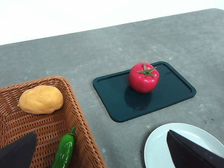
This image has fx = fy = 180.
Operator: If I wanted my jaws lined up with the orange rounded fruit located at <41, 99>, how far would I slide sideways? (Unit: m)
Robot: 0.134 m to the left
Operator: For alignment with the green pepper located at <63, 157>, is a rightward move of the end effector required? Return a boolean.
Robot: false
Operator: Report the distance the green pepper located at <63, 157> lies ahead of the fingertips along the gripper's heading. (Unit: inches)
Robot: 6.3 in
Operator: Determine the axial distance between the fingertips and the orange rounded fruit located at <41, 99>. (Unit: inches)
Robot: 9.8 in
